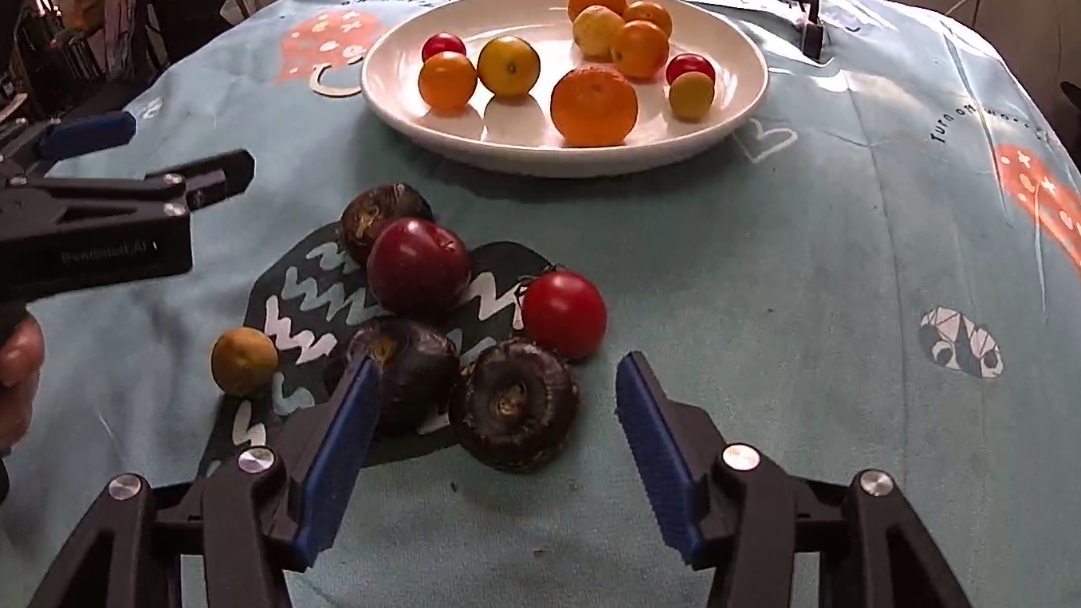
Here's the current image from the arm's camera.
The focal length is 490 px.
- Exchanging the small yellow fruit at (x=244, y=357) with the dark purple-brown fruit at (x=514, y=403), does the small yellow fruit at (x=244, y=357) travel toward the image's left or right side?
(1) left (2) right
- (2)
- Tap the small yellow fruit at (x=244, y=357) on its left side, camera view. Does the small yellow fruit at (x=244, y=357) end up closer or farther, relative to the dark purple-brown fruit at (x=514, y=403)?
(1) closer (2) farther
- (1)
